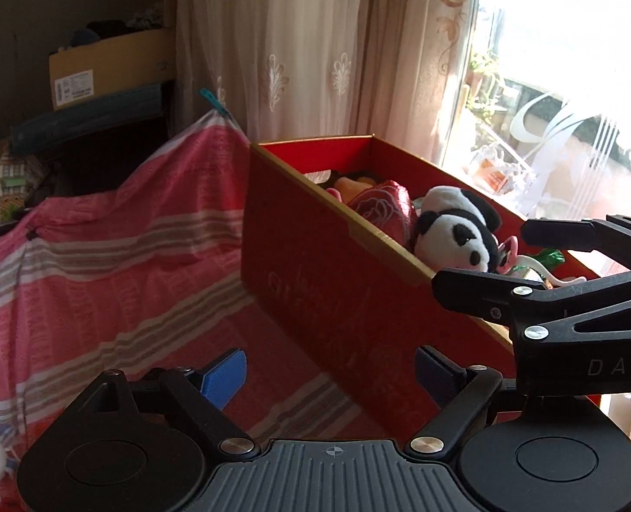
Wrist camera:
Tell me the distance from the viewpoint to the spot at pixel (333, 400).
That's 40.5 cm.
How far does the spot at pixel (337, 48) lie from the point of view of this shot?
Its depth is about 54.6 cm.
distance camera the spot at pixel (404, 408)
Its depth is about 32.8 cm.
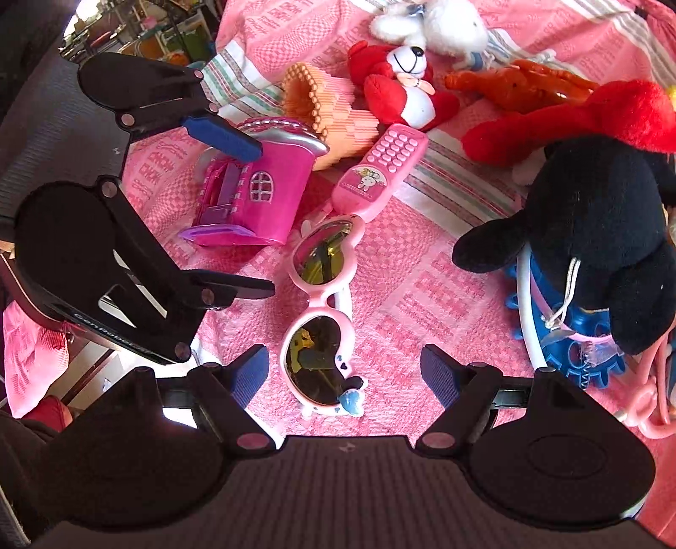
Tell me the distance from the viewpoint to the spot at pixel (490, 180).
That's 21.7 cm.
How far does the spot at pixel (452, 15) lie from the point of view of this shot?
Its depth is about 22.3 cm.
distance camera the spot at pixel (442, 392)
Its depth is about 11.0 cm.
